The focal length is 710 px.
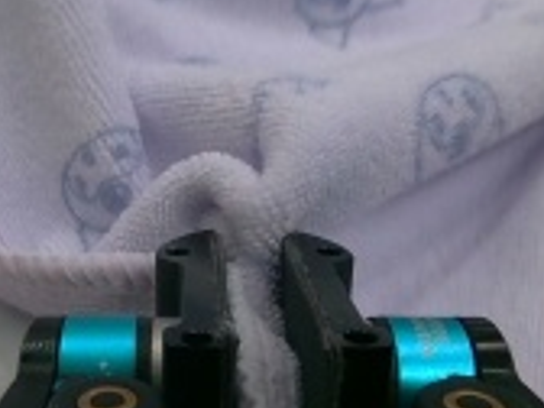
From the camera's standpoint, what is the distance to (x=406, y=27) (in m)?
0.186

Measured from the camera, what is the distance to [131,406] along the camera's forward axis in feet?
0.222

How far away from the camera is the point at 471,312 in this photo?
0.445 feet

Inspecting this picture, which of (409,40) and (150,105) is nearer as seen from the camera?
(150,105)

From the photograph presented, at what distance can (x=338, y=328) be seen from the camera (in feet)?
0.265

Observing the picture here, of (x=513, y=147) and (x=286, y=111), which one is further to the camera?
(x=513, y=147)

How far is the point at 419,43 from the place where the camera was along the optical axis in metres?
0.174

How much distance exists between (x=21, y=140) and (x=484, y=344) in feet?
0.266

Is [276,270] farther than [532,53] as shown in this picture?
No

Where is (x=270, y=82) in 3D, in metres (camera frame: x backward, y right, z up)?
(-0.139, -0.001, 0.023)

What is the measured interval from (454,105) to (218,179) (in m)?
0.058

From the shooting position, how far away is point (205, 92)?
13.6 centimetres

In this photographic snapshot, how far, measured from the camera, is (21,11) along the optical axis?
0.121 m

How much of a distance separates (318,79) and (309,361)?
73mm

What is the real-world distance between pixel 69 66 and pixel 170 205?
0.031 m

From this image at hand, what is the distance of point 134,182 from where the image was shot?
122mm

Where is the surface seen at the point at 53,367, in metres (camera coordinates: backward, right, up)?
(-0.079, -0.026, -0.019)

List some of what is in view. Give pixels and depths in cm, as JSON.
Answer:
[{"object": "cloth", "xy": [335, 30], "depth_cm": 17.7}]
